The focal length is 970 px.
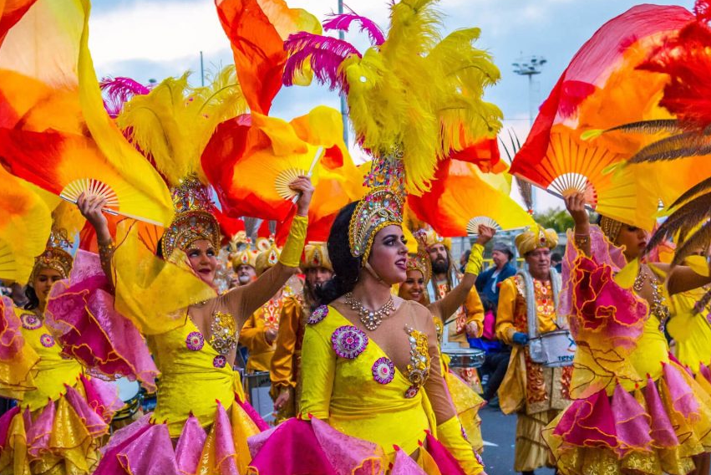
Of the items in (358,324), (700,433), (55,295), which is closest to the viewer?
(358,324)

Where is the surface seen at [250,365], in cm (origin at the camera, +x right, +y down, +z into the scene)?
(-89, 107, 814)

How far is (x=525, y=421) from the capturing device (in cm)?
793

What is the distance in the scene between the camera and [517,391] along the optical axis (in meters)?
7.96

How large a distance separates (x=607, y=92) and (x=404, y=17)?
878 millimetres

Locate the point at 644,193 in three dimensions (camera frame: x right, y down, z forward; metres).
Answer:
(1.34, -0.20, 4.47)

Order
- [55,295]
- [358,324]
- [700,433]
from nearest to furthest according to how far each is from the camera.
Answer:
[358,324], [55,295], [700,433]

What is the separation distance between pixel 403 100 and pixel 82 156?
1.41m

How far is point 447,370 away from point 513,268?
5.87 meters

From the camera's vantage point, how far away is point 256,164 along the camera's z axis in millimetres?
5074

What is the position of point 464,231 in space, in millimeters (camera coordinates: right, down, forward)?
(627, -36, 5575)

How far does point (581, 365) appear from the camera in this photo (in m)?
5.65

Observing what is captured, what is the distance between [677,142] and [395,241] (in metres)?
1.27

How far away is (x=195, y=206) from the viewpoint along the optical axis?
5.10 meters

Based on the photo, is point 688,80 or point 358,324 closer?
point 688,80

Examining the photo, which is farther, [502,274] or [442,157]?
[502,274]

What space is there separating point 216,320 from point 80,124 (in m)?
1.21

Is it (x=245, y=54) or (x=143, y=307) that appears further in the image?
(x=245, y=54)

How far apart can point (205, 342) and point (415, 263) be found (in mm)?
2019

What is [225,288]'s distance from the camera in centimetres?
862

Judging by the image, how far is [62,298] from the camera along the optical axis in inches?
179

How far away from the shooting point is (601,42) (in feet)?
12.2

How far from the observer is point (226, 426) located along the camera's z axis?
472 centimetres
